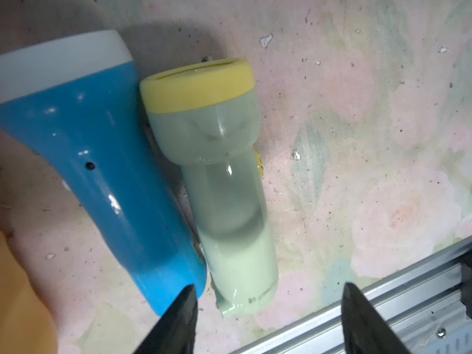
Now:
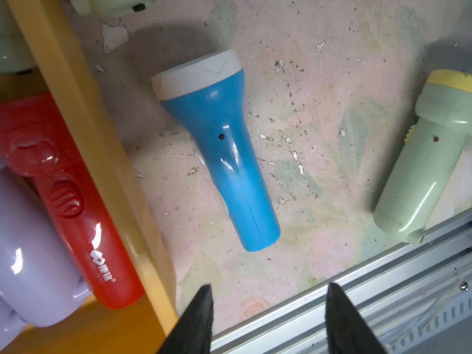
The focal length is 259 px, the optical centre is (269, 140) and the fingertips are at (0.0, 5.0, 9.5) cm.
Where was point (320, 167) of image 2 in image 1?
[267, 197]
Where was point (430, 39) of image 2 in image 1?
[411, 40]
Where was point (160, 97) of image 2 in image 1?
out of view
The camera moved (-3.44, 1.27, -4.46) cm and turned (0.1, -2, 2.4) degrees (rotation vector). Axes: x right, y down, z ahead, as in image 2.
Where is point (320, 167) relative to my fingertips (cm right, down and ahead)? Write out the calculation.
Same point in image 1: (267, 197)
Lens distortion: small
Corrected for the turn = (267, 197) rotated by (-0.1, 2, -2.4) degrees = (278, 197)
Disparity in x = 278 − 320 = -42 px
Pixels from centre = 278 − 269 = 9 px
Depth = (focal length × move right − pixels from centre × move ahead) / disparity = (259 × (-3.44) − 9 × (-4.46)) / (-42) = (-890.96 − (-40.14)) / (-42) = -850.82 / (-42) = 20.3 cm
Right of the camera = (x − centre x) × depth / focal length = (320 − 269) × 20.3 / 259 = 4.0 cm
Down from the camera = (y − centre y) × depth / focal length = (167 − 140) × 20.3 / 259 = 2.1 cm
From the fingertips = (right, down, depth) − fingertips = (4.0, 2.1, 20.3) − (0.0, 5.0, 9.5) = (4.0, -2.9, 10.8) cm
Between the fingers? no
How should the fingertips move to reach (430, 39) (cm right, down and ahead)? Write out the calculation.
Same point in image 1: (411, 40)
Lens distortion: small
Corrected for the turn = (411, 40) rotated by (-0.1, 2, -2.4) degrees = (418, 32)
Disparity in x = 418 − 430 = -12 px
Pixels from centre = 418 − 269 = 149 px
Depth = (focal length × move right − pixels from centre × move ahead) / disparity = (259 × (-3.44) − 149 × (-4.46)) / (-12) = (-890.96 − (-664.54)) / (-12) = -226.42 / (-12) = 18.9 cm
Right of the camera ≈ 11.8 cm
Down from the camera ≈ -6.9 cm
From the fingertips = (right, down, depth) − fingertips = (11.8, -6.9, 18.9) − (0.0, 5.0, 9.5) = (11.8, -11.9, 9.4) cm
Between the fingers? no
